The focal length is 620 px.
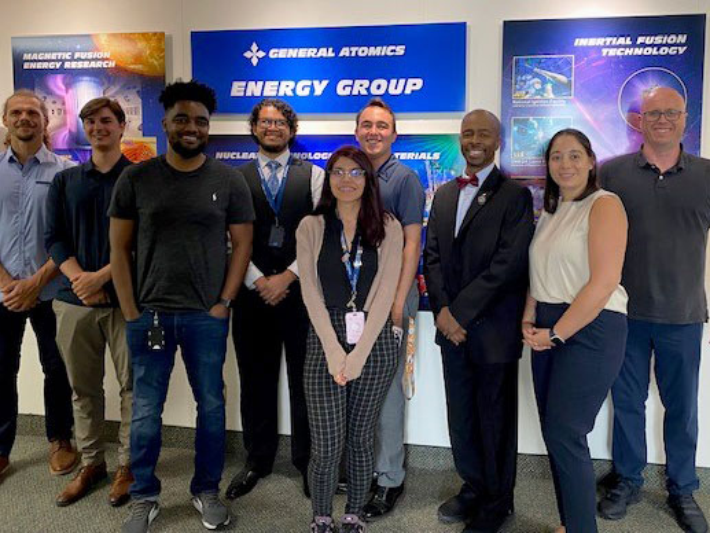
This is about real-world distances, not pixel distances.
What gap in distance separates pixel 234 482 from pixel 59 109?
237cm

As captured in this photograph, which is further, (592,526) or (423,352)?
(423,352)

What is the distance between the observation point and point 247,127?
354 centimetres

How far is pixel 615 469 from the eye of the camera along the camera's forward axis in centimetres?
304

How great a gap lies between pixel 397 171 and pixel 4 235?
79.4 inches

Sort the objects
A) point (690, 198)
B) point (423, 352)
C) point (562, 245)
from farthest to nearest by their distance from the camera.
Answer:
point (423, 352) → point (690, 198) → point (562, 245)

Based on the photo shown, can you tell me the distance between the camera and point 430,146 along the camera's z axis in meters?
3.33

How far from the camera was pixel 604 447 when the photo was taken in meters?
3.34

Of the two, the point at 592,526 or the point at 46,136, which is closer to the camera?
the point at 592,526

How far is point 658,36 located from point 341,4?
1.63 m

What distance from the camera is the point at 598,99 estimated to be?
3.17m

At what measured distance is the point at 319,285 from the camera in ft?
8.17

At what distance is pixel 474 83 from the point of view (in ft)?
10.8

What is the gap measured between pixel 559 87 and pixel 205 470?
255cm

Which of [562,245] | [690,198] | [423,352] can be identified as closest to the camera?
[562,245]

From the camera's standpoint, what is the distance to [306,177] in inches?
119

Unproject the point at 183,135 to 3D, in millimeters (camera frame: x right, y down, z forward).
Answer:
(-720, -551, 2624)

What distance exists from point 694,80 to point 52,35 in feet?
11.5

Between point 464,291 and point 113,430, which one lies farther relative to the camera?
point 113,430

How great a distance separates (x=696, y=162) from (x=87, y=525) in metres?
3.18

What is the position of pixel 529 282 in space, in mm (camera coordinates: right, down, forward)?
(709, 64, 2535)

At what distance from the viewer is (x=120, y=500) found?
2.98 metres

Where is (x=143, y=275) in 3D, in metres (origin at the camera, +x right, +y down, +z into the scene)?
(-0.90, 0.04, 2.66)
